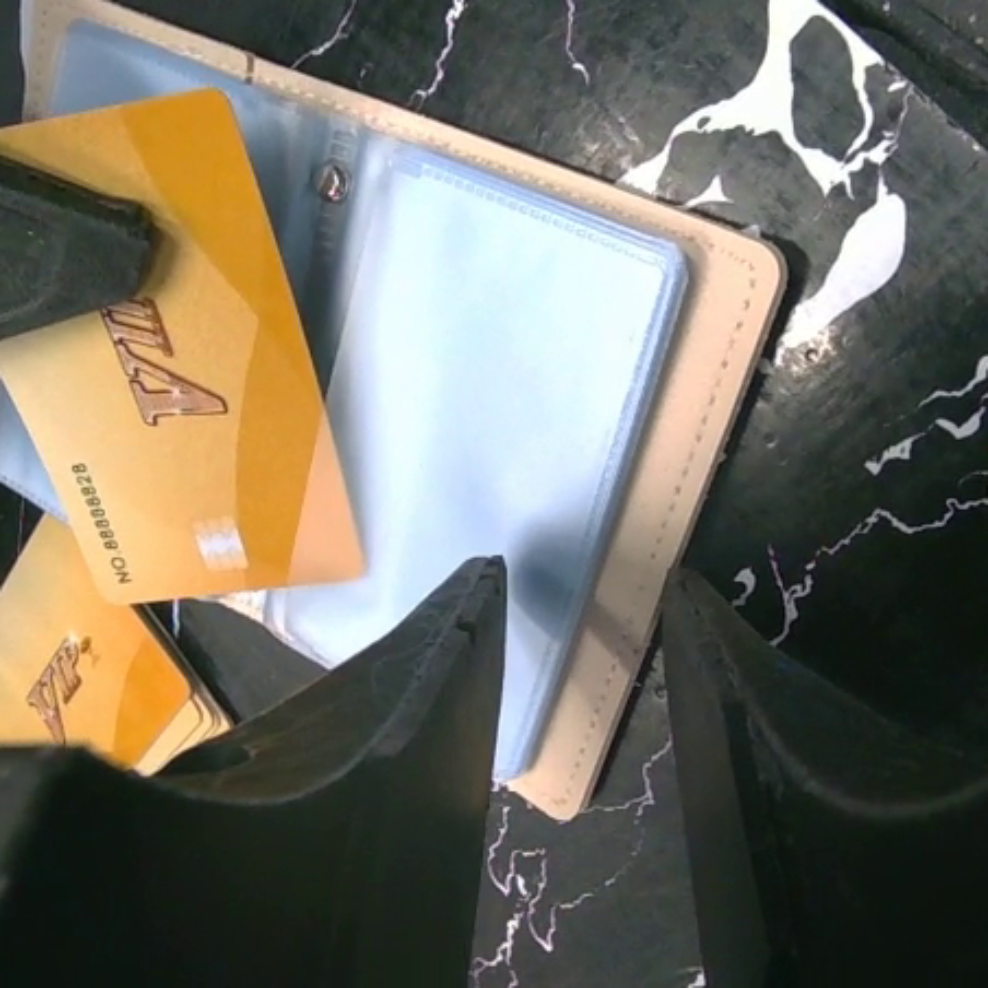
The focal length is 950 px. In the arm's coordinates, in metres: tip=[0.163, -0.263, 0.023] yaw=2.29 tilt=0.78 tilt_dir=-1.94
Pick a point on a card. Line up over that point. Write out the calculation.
Card: at (165, 392)
Spot straight below the gripper: (590, 577)
Gap right in the image: about -0.071 m
Gap up in the image: about 0.029 m
Image right, in the arm's axes = (cos(yaw), sin(yaw)) = (cos(2.29), sin(2.29)) = (-0.659, 0.752)
Image up, in the arm's axes = (-sin(yaw), cos(yaw)) = (-0.752, -0.659)
Move = gap right * image right + gap up * image up = -0.071 * (-0.659, 0.752) + 0.029 * (-0.752, -0.659) = (0.025, -0.073) m
Goal = tip + move = (0.163, -0.263) + (0.025, -0.073) = (0.188, -0.336) m
Length of the move = sqrt(0.025^2 + (-0.073)^2) = 0.077 m
Lined up already (within 0.02 m)? 0.077 >= 0.02, so no
